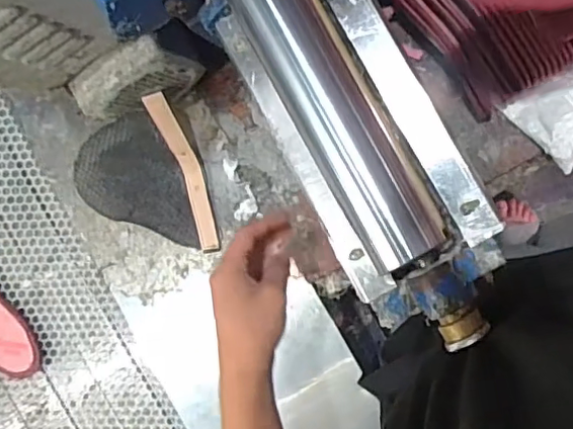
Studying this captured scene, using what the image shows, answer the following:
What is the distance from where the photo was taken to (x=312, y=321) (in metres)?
0.762

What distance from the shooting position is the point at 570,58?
23.77 inches

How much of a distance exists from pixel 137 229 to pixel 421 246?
0.511 meters

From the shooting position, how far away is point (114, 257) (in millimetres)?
833

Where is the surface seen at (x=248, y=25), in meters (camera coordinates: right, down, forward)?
(-0.024, -0.136, 0.421)

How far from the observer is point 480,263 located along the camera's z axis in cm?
44.6

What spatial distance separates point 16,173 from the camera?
35.51 inches

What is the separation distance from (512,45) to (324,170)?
0.337 m

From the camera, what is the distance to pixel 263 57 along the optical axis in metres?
0.420

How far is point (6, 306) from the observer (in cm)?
90.4

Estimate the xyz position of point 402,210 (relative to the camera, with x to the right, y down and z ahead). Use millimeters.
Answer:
(83, -3, 401)

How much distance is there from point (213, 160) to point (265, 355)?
0.360 m

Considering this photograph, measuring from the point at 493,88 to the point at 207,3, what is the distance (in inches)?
13.32

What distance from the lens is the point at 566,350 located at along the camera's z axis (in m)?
0.357

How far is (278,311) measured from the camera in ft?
1.653

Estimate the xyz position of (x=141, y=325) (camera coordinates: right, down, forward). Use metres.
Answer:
(-0.193, 0.151, 0.844)
